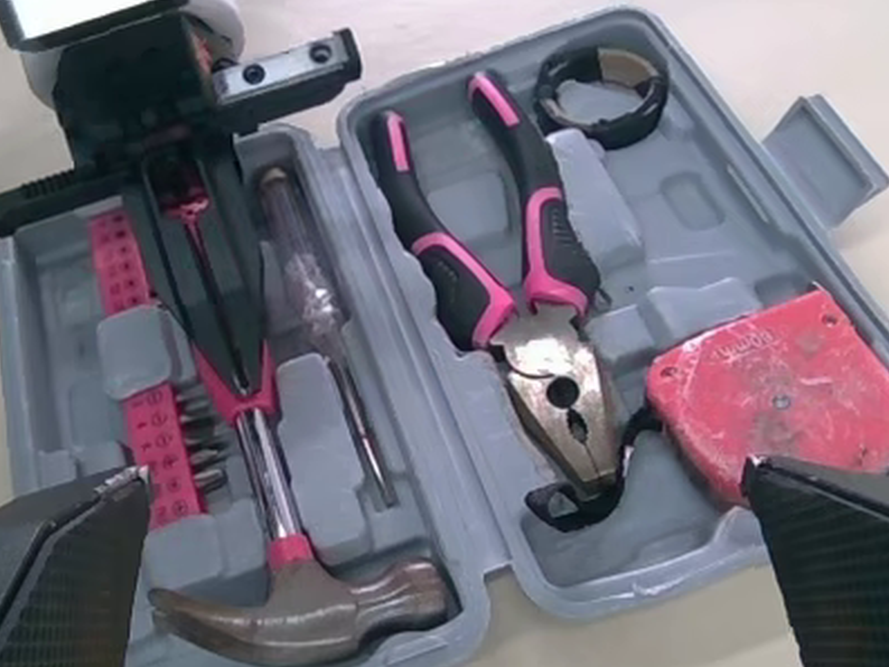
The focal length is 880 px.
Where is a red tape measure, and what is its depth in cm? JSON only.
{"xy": [762, 401], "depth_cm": 22.9}
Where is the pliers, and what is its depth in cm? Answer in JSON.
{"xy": [558, 379], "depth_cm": 24.5}
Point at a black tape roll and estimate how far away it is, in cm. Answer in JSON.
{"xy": [603, 92], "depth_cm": 30.3}
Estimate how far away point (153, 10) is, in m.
0.187
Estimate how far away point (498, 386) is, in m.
0.248
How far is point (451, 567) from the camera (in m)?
0.223
